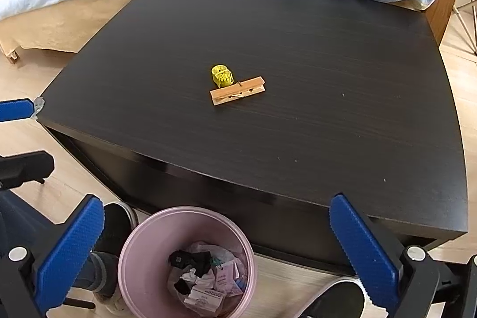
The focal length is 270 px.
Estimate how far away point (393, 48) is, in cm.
31.4
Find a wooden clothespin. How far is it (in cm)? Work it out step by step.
Position in the image: (240, 90)
Opposite edges: (212, 97), (264, 83)
Apparent span = √((264 − 212)² + (97 − 83)²) = 54 px
True span ≈ 6.0 cm
Depth = focal length × true span / apparent span = 270 × 6.0 / 54 = 30.0 cm
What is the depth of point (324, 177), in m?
0.226
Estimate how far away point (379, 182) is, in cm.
21.1
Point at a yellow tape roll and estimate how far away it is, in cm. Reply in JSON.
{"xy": [221, 73], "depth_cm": 31.4}
